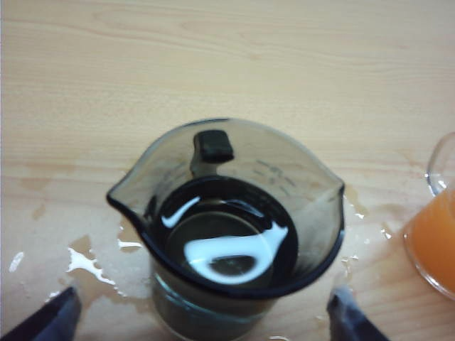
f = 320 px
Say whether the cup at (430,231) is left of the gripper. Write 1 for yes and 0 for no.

0

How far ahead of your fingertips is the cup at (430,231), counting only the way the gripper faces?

0.053 m

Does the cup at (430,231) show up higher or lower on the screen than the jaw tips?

higher

